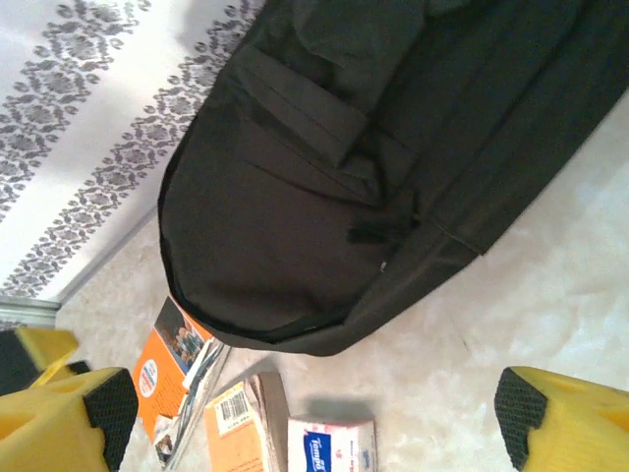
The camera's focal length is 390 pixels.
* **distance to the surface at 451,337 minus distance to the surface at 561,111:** 0.081 m
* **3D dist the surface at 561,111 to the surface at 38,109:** 0.579 m
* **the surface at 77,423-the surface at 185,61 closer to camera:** the surface at 77,423
